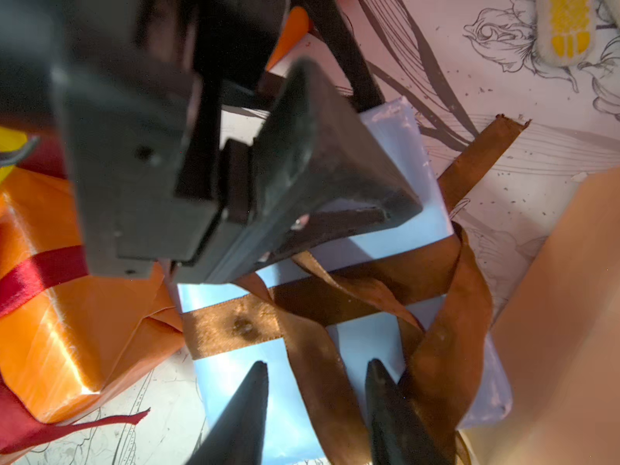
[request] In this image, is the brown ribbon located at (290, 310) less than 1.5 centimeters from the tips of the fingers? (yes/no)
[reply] No.
